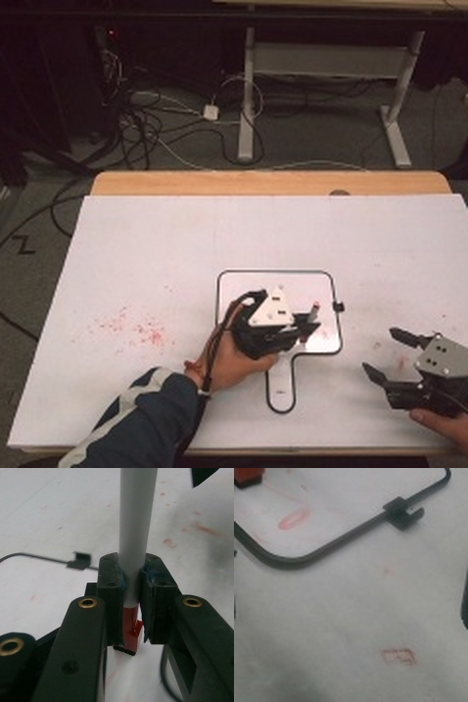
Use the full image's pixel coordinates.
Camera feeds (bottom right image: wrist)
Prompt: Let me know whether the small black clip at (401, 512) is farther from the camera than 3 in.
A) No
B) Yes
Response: B

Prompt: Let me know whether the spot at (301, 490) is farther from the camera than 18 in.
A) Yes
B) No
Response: B

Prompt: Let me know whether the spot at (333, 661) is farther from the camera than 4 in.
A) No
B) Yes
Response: B

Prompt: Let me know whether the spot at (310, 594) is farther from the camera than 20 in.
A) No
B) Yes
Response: A

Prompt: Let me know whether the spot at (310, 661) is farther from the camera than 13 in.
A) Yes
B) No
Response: B

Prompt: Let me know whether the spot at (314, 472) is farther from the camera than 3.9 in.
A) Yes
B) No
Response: A

